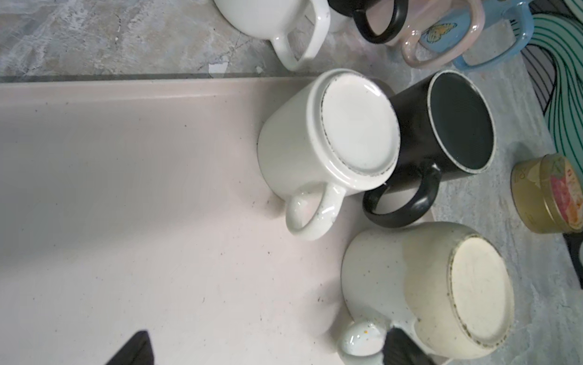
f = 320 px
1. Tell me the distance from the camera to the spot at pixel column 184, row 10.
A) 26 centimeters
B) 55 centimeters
A
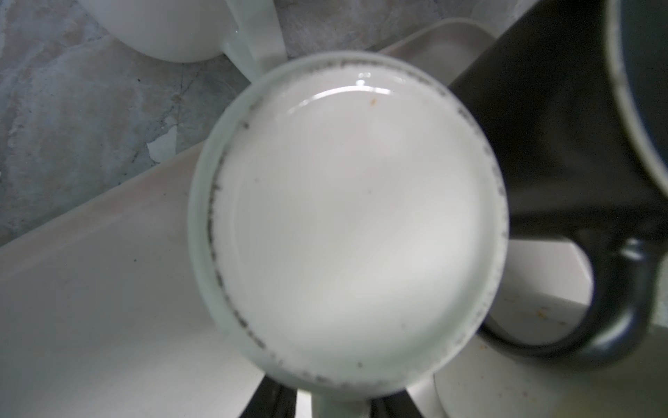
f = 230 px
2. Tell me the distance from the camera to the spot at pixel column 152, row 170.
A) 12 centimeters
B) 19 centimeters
A
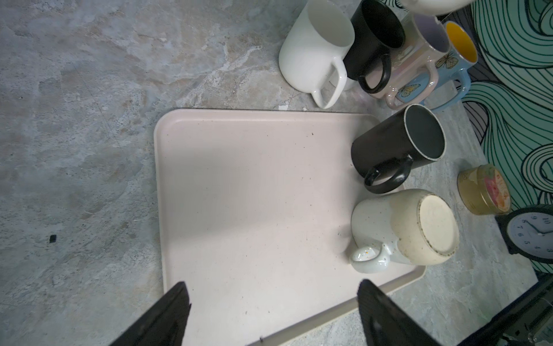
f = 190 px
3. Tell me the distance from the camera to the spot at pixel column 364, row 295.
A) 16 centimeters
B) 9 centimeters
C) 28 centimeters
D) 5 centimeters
B
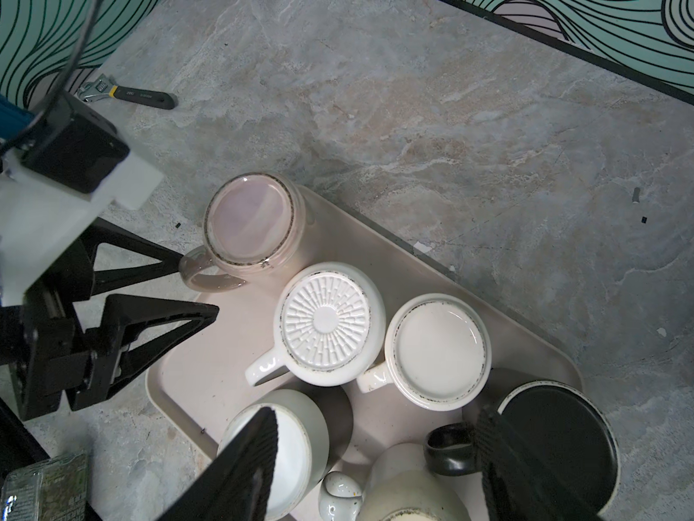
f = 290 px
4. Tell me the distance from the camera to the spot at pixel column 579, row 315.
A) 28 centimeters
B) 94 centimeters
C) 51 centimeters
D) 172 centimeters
A
